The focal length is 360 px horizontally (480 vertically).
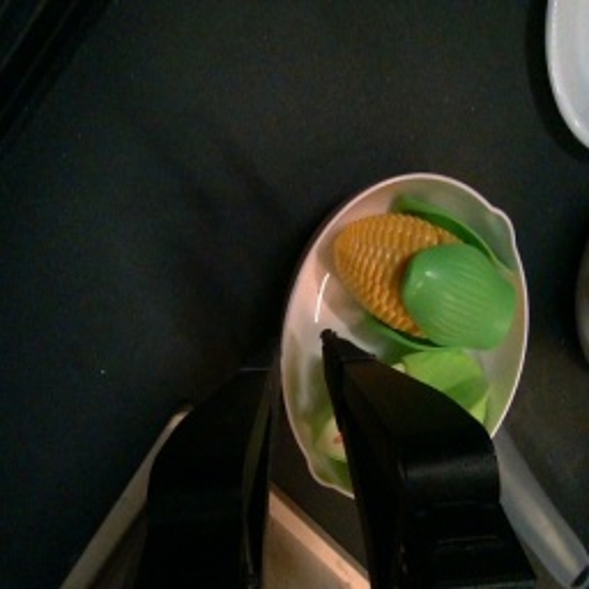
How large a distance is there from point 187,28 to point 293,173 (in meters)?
0.07

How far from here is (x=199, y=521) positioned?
69 mm

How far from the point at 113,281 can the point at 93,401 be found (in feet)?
0.16

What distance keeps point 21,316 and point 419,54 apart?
0.21 meters

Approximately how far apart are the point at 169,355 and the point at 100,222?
5.7 cm

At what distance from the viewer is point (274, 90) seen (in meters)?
0.16

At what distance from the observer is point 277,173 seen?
16.8 cm

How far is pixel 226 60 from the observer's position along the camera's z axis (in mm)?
159

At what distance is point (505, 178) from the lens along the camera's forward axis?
0.18 m

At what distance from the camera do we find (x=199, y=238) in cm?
17.0

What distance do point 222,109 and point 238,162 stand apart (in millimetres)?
19

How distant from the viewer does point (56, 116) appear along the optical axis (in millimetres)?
155

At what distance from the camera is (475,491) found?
73mm

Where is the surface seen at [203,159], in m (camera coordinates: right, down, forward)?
(-0.042, -0.047, 0.164)

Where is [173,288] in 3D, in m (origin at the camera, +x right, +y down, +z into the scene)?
(-0.059, -0.003, 0.174)

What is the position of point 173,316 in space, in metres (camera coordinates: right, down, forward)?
(-0.059, 0.007, 0.176)

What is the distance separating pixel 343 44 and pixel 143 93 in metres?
0.09

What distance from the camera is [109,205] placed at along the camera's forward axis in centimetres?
16.4
